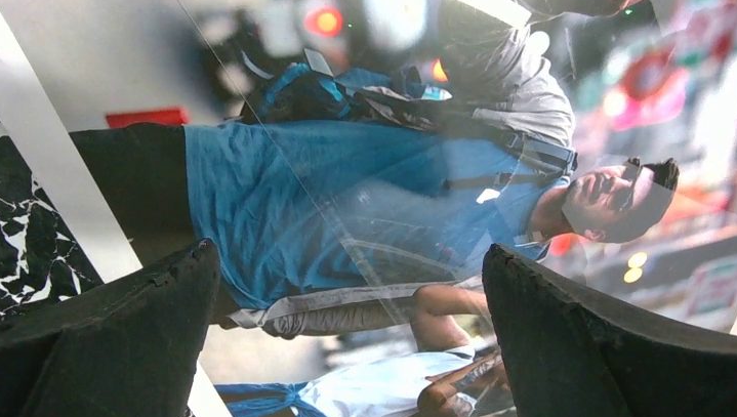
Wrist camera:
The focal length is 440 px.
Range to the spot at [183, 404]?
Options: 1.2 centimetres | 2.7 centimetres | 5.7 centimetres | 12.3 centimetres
12.3 centimetres
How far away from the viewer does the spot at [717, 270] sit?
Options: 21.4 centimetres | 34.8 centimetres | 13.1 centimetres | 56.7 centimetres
21.4 centimetres
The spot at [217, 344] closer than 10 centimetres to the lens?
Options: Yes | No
No
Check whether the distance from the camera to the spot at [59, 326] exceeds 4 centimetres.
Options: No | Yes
Yes
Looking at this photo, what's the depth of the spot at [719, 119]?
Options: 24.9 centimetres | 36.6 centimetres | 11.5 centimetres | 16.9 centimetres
16.9 centimetres
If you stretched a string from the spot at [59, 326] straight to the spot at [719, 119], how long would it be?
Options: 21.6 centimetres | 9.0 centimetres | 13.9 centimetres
21.6 centimetres
